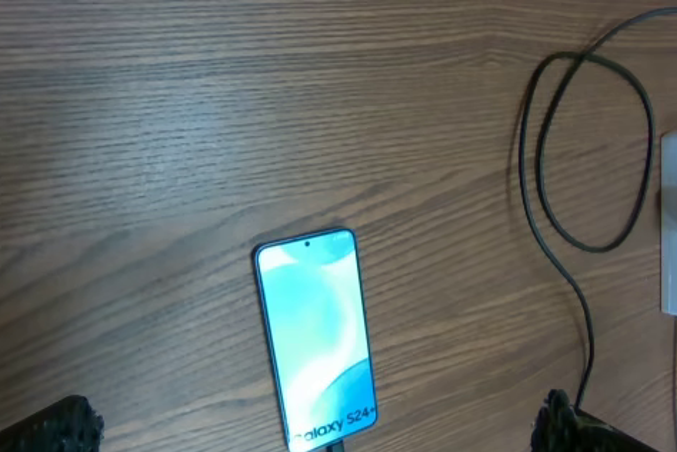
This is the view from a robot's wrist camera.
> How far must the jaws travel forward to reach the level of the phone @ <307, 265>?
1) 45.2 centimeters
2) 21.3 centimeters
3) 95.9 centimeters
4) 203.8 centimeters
2)
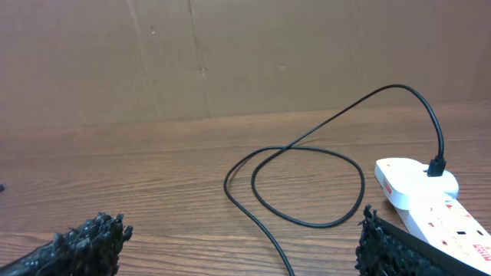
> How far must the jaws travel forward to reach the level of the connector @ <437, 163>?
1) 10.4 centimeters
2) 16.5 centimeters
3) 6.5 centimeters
2)
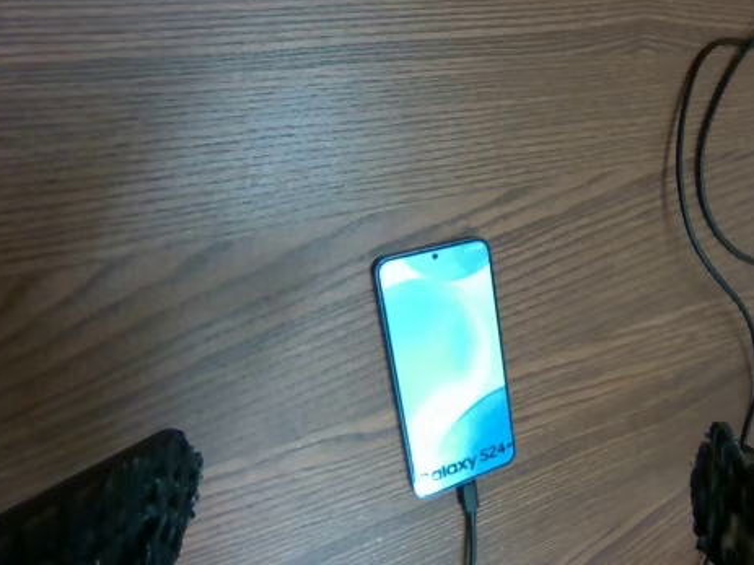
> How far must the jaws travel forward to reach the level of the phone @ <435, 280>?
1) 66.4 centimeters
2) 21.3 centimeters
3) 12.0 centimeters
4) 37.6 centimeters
2)
